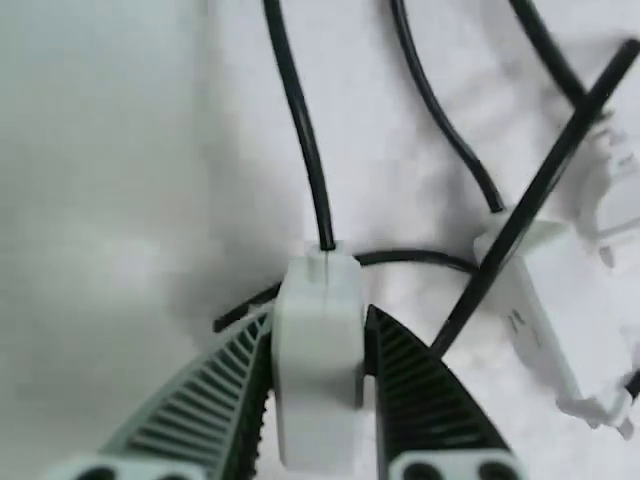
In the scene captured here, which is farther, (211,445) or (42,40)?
(42,40)

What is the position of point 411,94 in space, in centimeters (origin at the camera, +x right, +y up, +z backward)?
(2.8, 3.9, -12.6)

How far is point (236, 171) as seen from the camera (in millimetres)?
133

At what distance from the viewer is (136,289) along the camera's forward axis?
0.148 m

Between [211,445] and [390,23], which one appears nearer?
[211,445]

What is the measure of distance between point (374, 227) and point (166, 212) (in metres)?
0.064

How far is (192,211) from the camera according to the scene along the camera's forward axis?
0.450 feet

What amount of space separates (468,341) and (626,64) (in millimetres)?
97

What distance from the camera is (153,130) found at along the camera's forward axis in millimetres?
127

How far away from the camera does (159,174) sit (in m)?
0.132

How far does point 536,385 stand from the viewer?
0.581 feet

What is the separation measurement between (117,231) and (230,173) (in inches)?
1.56

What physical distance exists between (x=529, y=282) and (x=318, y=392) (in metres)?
0.066

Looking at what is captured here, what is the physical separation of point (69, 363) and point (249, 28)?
12.8 centimetres

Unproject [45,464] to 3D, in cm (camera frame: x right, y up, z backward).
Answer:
(-11.0, -9.5, -18.8)

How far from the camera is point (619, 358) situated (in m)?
0.132

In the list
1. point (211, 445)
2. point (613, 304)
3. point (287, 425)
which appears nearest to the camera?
point (211, 445)

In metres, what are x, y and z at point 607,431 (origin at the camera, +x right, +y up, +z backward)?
(0.130, -0.086, -0.198)

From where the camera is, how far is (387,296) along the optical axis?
0.495ft

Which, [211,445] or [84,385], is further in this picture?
[84,385]

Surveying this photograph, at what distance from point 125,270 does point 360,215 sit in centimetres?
7.6

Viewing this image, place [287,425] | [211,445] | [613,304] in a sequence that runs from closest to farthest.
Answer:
[211,445] → [287,425] → [613,304]

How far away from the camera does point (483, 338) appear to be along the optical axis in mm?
162
